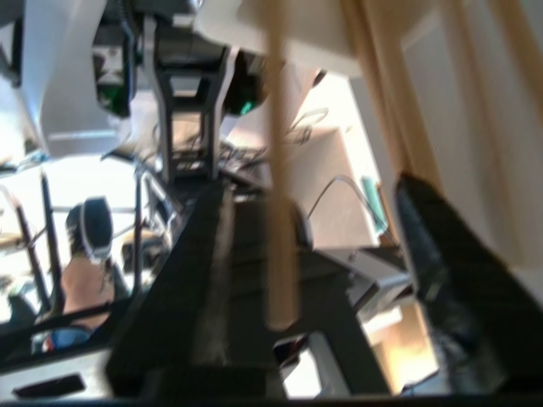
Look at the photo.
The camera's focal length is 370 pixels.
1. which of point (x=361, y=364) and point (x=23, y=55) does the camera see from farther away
Point (x=23, y=55)
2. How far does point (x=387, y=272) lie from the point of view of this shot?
17.9 inches
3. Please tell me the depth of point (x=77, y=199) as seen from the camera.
63.5 inches
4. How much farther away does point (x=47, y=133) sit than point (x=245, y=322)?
14.1 inches
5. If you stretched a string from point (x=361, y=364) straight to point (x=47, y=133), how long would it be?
28.2 inches
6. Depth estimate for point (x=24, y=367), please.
12.3 inches
